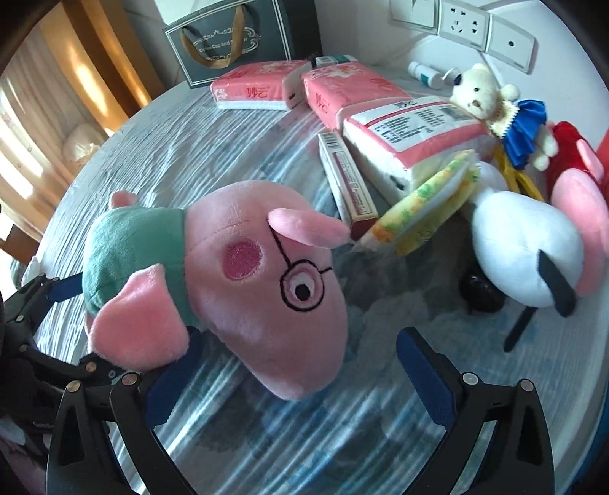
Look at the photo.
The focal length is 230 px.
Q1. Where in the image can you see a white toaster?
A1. not in view

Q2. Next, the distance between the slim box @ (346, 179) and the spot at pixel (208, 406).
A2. 17.7 cm

